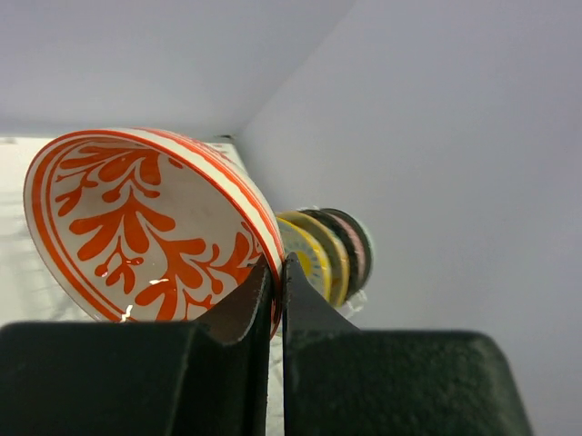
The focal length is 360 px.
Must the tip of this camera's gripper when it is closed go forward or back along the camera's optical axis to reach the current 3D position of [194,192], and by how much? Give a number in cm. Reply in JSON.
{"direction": "forward", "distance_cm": 3.0}

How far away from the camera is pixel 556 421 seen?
578 millimetres

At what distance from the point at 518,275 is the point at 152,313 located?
0.595 metres

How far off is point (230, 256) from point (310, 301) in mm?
97

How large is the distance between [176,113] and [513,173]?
61.6 centimetres

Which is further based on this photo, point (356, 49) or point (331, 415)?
point (356, 49)

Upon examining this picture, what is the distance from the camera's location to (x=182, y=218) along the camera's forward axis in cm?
18.7

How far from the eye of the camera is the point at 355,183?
74.0 cm

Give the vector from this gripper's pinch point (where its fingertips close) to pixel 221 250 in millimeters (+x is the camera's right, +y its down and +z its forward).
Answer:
(-32, -9, 39)

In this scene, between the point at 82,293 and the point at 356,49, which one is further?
the point at 356,49

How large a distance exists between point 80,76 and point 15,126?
13.0cm

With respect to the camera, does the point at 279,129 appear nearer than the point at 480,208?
No

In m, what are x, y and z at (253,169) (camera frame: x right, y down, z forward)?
(-0.111, -0.131, 0.900)

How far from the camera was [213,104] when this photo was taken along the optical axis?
2.401ft

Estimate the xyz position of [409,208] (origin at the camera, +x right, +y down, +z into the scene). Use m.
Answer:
(0.216, -0.024, 0.679)

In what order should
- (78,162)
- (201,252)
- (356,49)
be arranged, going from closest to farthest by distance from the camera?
(78,162)
(201,252)
(356,49)

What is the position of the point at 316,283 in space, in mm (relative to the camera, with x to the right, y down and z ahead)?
(17, 55, 309)

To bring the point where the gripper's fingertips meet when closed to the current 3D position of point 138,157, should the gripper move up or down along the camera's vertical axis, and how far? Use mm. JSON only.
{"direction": "up", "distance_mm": 55}

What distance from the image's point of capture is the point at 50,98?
523 mm

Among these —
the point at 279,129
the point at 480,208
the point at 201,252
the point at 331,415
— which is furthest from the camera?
the point at 279,129

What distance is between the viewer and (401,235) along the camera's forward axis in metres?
0.696

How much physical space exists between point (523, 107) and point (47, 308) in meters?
0.739

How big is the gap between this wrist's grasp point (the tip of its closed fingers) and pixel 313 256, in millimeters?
172

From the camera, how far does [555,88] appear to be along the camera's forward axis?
520 mm

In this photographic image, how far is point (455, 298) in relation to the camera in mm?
649

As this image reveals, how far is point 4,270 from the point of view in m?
0.439

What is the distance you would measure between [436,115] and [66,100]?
0.610m
